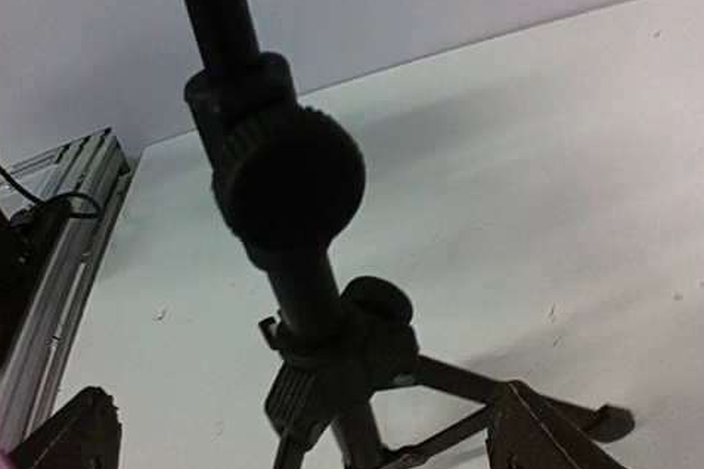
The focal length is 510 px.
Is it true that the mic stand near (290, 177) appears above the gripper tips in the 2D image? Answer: Yes
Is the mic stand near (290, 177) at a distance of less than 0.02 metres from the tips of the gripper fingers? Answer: No
